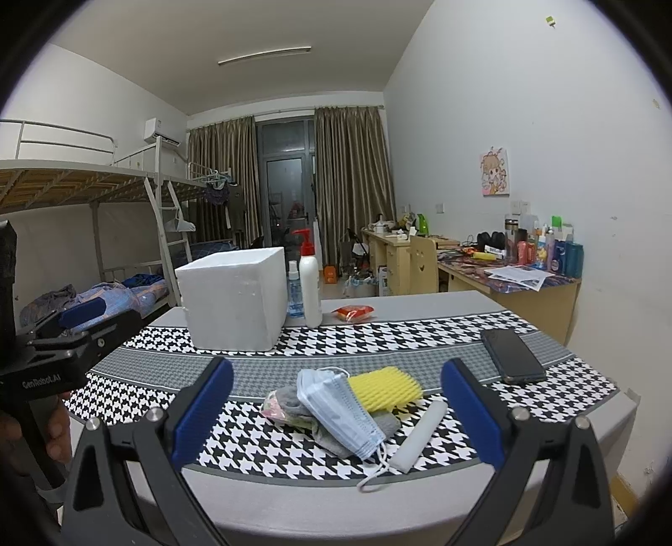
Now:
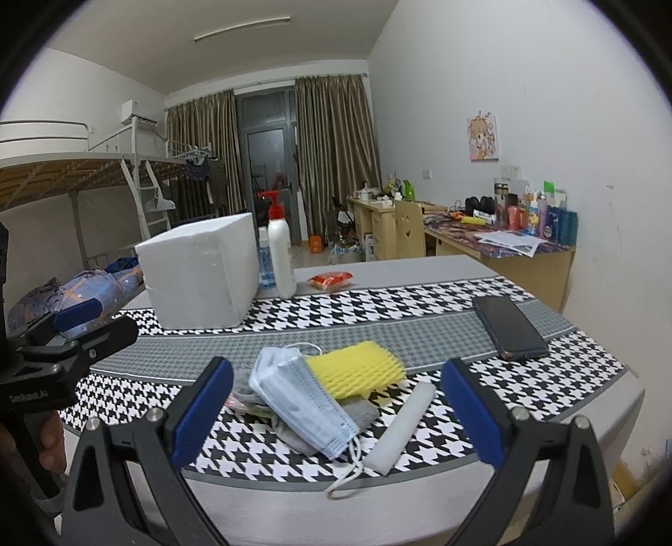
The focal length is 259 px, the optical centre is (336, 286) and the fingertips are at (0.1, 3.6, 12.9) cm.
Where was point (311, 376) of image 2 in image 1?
[350, 392]
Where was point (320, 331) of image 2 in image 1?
[346, 358]
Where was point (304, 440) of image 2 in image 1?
[342, 444]
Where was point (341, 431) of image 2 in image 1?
[371, 437]
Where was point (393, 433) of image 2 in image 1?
[412, 441]
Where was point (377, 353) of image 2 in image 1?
[399, 376]
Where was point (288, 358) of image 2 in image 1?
[330, 377]
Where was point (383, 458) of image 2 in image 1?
[404, 459]
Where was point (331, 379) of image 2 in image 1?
[363, 395]
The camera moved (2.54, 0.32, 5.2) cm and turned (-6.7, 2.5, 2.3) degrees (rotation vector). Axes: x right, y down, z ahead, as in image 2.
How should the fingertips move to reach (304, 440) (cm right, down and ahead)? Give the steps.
In image 1: (342, 444)
Lens distortion: too large to triangulate
Depth ≈ 18.1 cm
Right of the camera ≈ -2.6 cm
Down from the camera ≈ 12.5 cm
Offset = (right, down, depth) - fingertips = (-2.6, 12.5, 18.1) - (0.1, 3.6, 12.9) = (-2.7, 8.9, 5.2) cm
Between the fingers? no
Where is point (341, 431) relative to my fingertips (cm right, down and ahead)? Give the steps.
In image 1: (371, 437)
Lens distortion: too large to triangulate
Depth ≈ 18.1 cm
Right of the camera ≈ 0.4 cm
Down from the camera ≈ 11.5 cm
Offset = (right, down, depth) - fingertips = (0.4, 11.5, 18.1) - (0.1, 3.6, 12.9) = (0.3, 7.9, 5.2) cm
Between the fingers? no
